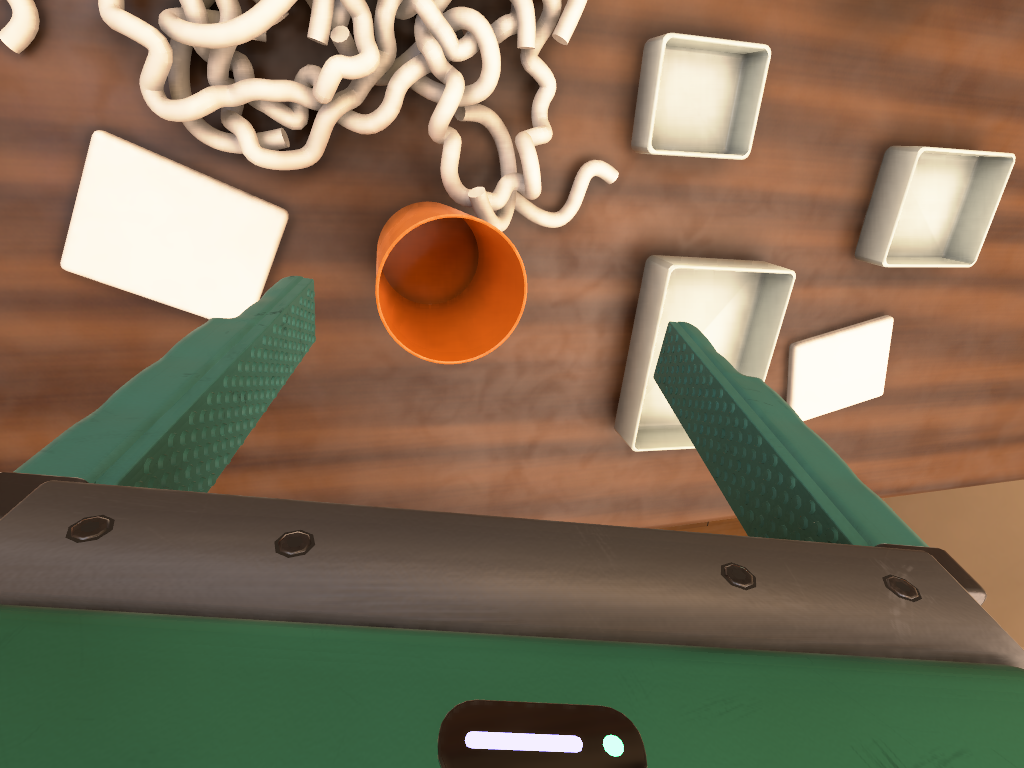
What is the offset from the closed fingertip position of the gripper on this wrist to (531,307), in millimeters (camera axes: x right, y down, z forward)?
(21, -35, 192)

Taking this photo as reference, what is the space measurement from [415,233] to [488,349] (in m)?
0.105

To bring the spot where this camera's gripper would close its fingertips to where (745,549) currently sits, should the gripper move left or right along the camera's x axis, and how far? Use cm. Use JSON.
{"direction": "right", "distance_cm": 4.1}

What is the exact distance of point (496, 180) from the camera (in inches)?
14.08

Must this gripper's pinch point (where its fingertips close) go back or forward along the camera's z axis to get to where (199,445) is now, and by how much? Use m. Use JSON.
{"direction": "back", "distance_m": 0.088}

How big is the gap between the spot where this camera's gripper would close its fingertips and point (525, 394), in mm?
222

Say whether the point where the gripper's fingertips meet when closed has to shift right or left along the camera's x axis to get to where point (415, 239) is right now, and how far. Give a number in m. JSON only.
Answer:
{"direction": "left", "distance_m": 0.054}

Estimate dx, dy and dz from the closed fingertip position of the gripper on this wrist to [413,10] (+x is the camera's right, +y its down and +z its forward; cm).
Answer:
(-4.3, -17.0, 7.6)

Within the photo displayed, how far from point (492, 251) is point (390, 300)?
66mm

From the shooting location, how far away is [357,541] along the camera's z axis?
7.2 centimetres

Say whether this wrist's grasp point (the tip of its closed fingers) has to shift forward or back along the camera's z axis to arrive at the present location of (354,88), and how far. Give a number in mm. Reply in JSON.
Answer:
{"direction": "forward", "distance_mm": 89}

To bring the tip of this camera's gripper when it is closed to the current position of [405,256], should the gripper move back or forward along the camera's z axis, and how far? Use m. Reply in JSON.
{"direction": "forward", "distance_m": 0.146}

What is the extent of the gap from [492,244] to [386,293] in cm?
6.8

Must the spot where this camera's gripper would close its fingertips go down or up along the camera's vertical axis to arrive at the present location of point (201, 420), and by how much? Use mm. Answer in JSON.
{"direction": "down", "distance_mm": 28}

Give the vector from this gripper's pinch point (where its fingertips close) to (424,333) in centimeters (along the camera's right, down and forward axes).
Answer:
(-4.3, -0.9, 11.2)

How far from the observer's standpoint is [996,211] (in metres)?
0.474

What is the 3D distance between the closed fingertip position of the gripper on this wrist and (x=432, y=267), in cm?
16.9

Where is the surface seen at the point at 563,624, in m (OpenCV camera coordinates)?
(0.006, 0.028, 0.065)

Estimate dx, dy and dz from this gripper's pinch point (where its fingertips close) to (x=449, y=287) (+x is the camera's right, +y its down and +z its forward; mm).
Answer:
(-34, -44, 161)

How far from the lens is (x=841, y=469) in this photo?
12.7 centimetres
